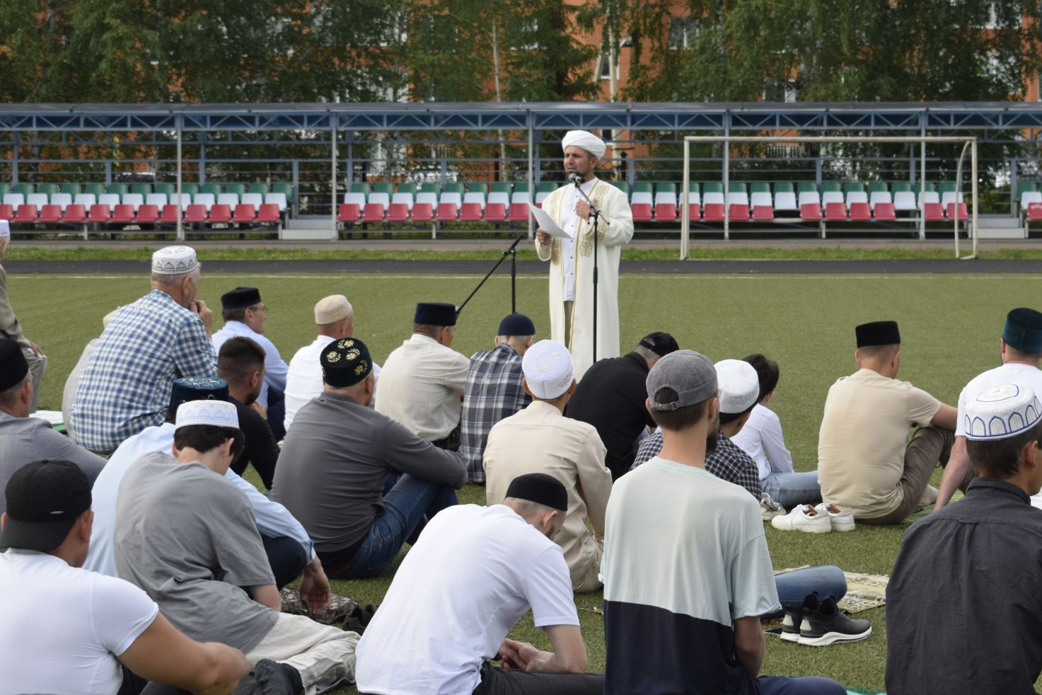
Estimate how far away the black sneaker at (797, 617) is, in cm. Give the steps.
Opposite edges: (813, 592), (786, 640)
Physical span across the view ≈ 23.4 cm
Apparent span = sqrt((813 - 786)^2 + (640 - 592)^2) = 55 px
Focal length ≈ 1400 px
Depth = focal length * physical span / apparent span = 1400 * 23.4 / 55 = 595.6 cm
